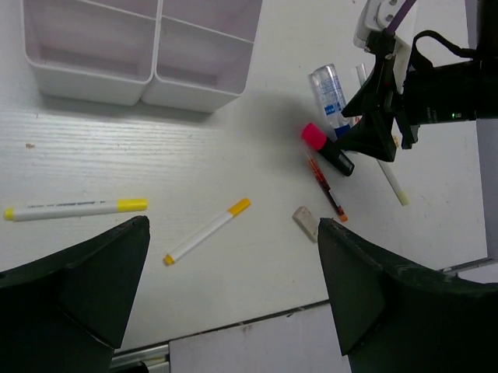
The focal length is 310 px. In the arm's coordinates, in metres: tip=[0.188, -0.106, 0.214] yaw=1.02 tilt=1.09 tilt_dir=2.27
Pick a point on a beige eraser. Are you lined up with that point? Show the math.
Beige eraser: at (301, 217)
Going straight down, the gripper lands at: (141, 223)
Error right in the picture ≈ 0.209 m
Error up in the picture ≈ 0.010 m
Picture right, in the arm's axes = (cos(yaw), sin(yaw)) = (cos(1.02), sin(1.02)) = (0.523, 0.852)
Picture up, in the arm's axes = (-sin(yaw), cos(yaw)) = (-0.852, 0.523)
Move = error right * picture right + error up * picture up = 0.209 * (0.523, 0.852) + 0.010 * (-0.852, 0.523) = (0.101, 0.183) m
Goal = tip + move = (0.188, -0.106) + (0.101, 0.183) = (0.289, 0.077) m
Length of the move = sqrt(0.101^2 + 0.183^2) = 0.209 m
Lined up (within 0.02 m)? 0.209 >= 0.02, so no
